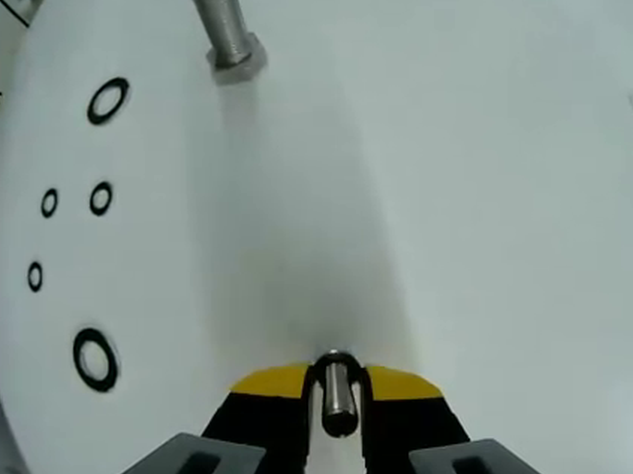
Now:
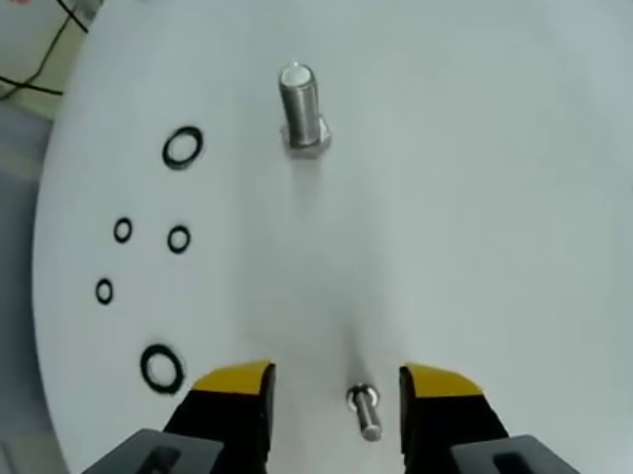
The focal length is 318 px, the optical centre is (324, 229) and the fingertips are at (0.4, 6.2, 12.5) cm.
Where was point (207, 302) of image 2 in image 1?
[133, 267]
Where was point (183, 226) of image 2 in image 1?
[105, 182]
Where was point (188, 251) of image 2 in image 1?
[110, 209]
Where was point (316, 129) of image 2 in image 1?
[245, 41]
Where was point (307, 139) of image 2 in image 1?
[235, 55]
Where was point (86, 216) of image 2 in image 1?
[17, 198]
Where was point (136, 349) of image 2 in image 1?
[68, 338]
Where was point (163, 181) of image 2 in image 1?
[88, 140]
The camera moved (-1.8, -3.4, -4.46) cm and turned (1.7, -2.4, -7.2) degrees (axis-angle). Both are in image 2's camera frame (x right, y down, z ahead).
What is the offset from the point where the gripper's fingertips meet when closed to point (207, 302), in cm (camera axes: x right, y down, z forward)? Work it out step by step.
In image 1: (133, 267)
Lens distortion: too large to triangulate
Estimated depth ≈ 18.4 cm
Right of the camera ≈ -7.3 cm
Down from the camera ≈ 4.6 cm
Offset = (right, down, depth) - fingertips = (-7.3, 4.6, 18.4) - (0.4, 6.2, 12.5) = (-7.7, -1.6, 5.9) cm
Is that point where the fingertips would close? no
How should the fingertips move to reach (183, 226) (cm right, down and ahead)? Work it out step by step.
In image 1: (105, 182)
Lens distortion: too large to triangulate
Estimated depth ≈ 19.5 cm
Right of the camera ≈ -9.3 cm
Down from the camera ≈ -0.2 cm
Offset = (right, down, depth) - fingertips = (-9.3, -0.2, 19.5) - (0.4, 6.2, 12.5) = (-9.7, -6.4, 7.0) cm
Is that point where the fingertips would close? no
